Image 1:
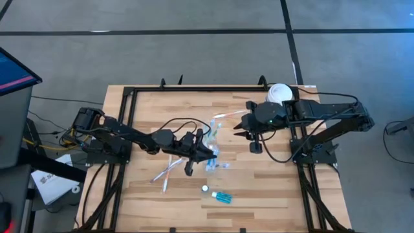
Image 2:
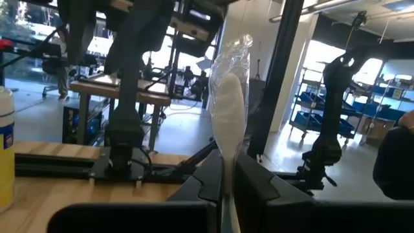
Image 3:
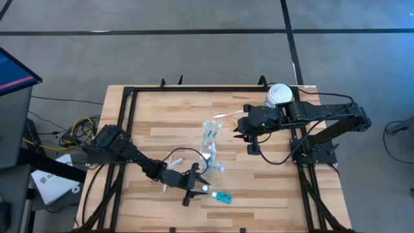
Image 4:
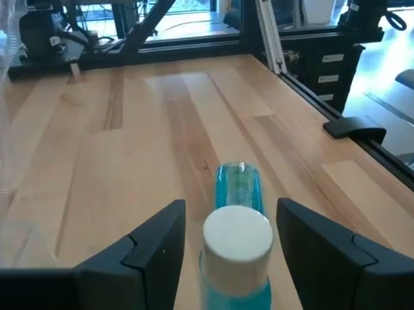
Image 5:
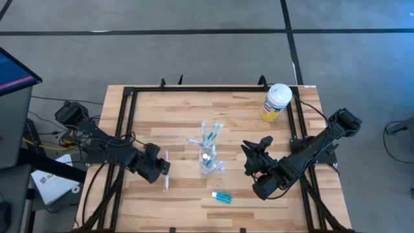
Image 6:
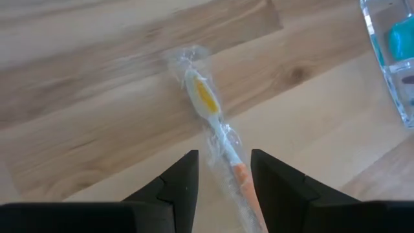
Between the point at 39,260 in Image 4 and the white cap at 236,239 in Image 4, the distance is 0.16 metres.
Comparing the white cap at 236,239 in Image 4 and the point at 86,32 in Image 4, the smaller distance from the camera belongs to the white cap at 236,239 in Image 4.
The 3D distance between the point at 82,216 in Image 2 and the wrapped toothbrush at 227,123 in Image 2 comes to 0.07 metres.
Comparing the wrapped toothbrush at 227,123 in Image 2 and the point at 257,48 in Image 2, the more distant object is the point at 257,48 in Image 2.
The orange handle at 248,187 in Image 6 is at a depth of 0.14 metres.
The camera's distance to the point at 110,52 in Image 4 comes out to 0.48 metres.
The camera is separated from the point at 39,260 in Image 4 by 0.18 metres.
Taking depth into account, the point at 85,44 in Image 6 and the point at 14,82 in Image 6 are 0.04 metres apart.
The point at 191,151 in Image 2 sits 2.77 metres from the camera.
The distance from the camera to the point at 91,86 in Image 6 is 0.11 metres.
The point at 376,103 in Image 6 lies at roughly 0.18 metres from the camera.
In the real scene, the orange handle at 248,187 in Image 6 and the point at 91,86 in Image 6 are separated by 0.11 metres, point to point.
